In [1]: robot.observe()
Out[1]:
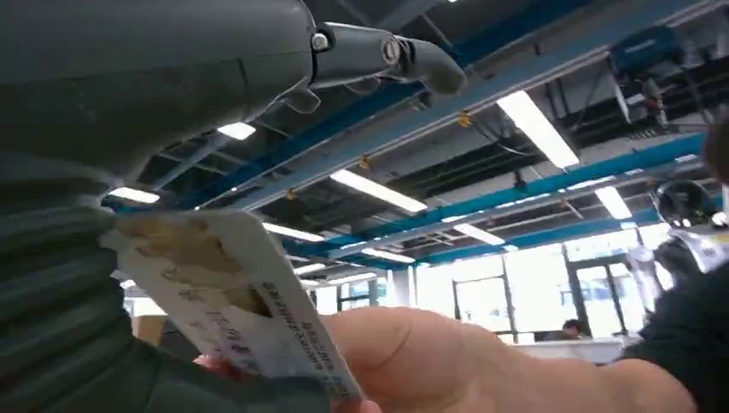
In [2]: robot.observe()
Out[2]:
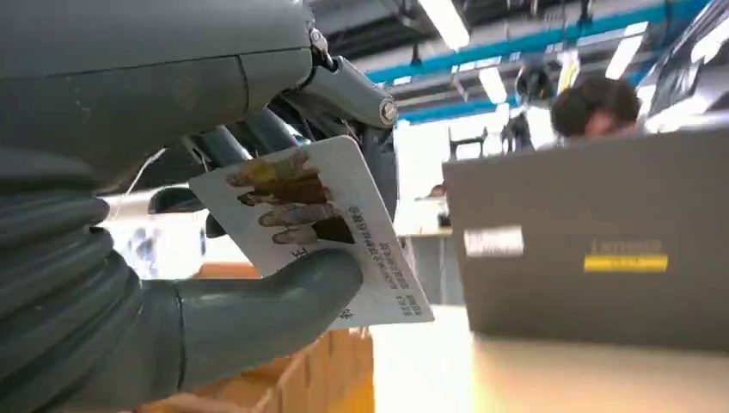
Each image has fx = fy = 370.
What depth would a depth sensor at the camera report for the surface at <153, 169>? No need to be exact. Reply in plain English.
Roughly 74cm.

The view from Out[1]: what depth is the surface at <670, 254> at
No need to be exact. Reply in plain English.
136cm or so.

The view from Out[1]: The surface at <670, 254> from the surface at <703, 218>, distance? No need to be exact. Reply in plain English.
It's about 19cm.

